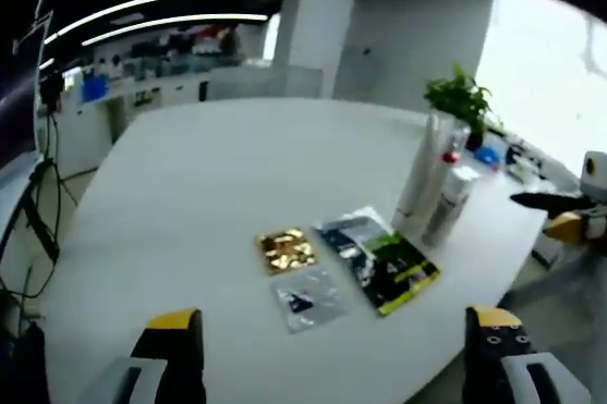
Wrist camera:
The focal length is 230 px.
- What is the distance between the camera and the potted plant near (458, 96)?
A) 9 inches
B) 32 inches
C) 17 inches
D) 5 inches
- B) 32 inches
- Set the gripper width for the gold packet near (286, 249): how wide is it?
A) 2 inches
B) 8 inches
C) 4 inches
D) 5 inches
- A) 2 inches
- What distance is there between the potted plant near (458, 96) and the gold packet near (286, 249)?
A) 40 inches
B) 68 inches
C) 24 inches
- A) 40 inches
